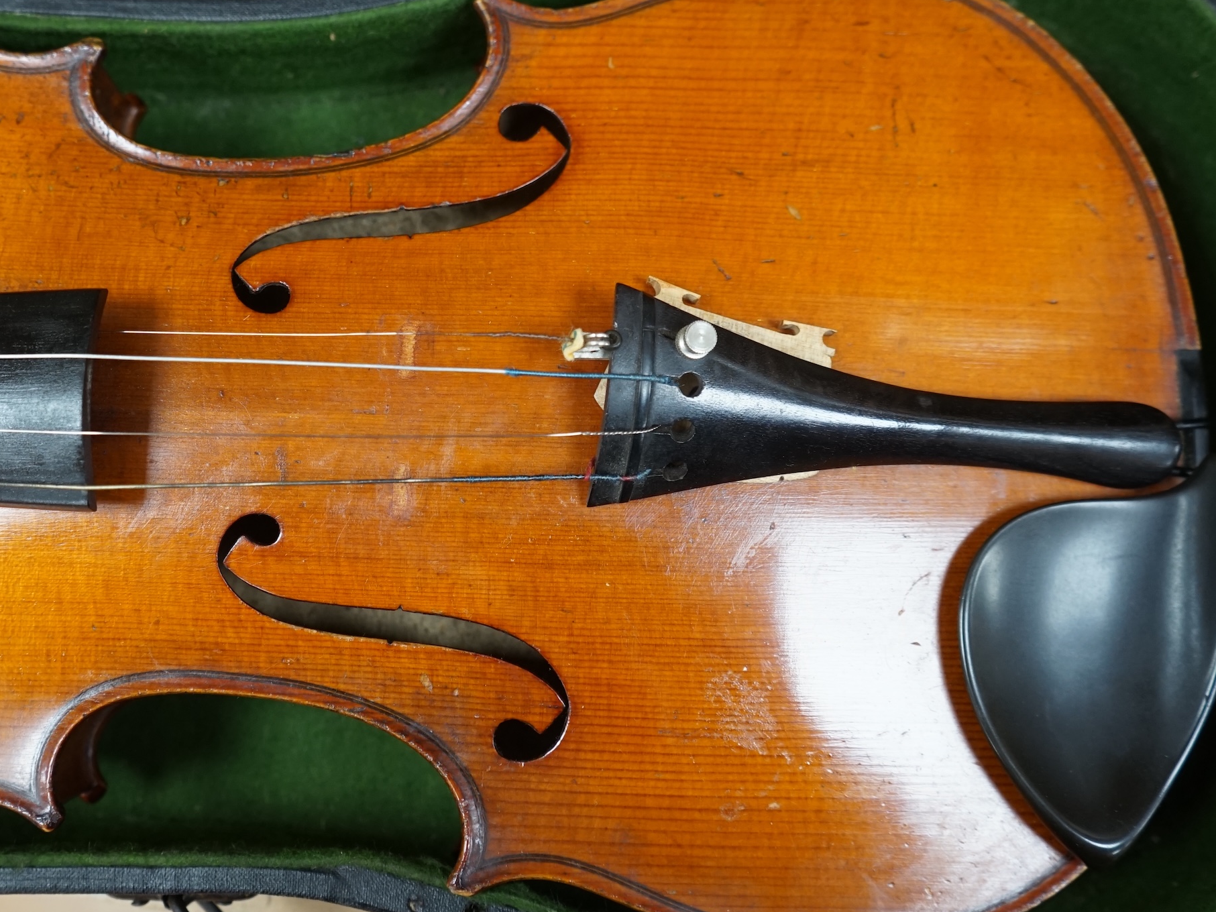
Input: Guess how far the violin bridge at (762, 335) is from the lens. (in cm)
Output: About 25.5 cm.
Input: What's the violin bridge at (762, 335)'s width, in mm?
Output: Around 38 mm across.
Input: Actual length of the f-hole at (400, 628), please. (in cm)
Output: It's about 7.6 cm long.
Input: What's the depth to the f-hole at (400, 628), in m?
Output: About 0.266 m.
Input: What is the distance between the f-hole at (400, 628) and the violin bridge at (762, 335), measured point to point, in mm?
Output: Straight line: 90 mm.
